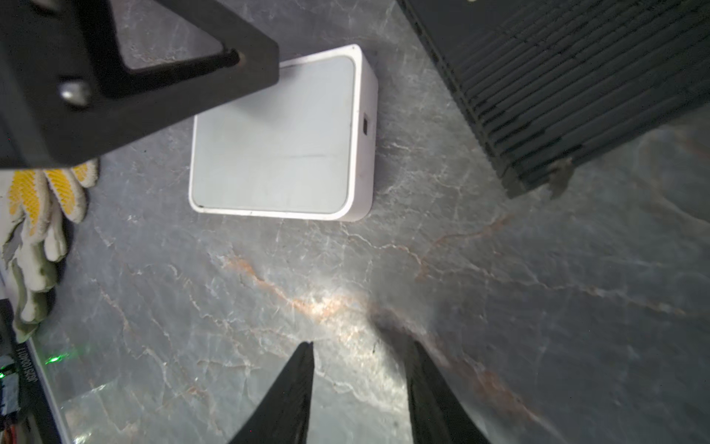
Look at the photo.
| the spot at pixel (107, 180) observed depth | 22.1 cm |
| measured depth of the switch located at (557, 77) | 7.2 cm |
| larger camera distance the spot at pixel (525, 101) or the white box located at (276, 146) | the white box located at (276, 146) |
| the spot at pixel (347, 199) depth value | 10.2 cm |
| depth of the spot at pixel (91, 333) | 21.9 cm |
